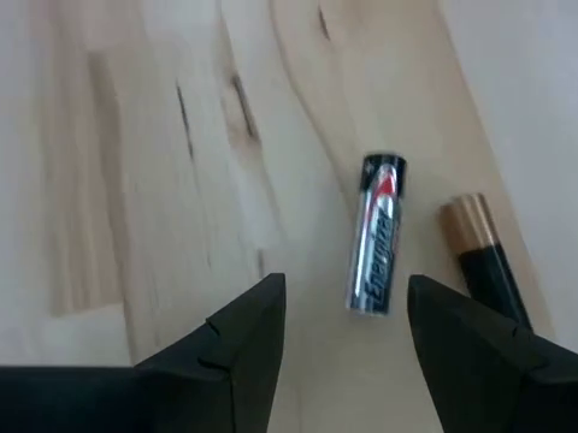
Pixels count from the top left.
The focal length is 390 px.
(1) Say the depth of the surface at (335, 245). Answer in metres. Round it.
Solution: 0.13 metres
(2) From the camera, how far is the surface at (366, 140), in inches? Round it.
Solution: 5 inches
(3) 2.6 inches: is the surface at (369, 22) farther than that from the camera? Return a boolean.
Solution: True
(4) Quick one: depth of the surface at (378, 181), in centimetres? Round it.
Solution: 12 centimetres
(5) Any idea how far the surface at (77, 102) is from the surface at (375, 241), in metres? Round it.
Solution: 0.11 metres
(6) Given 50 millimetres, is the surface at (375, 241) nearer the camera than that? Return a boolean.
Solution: False
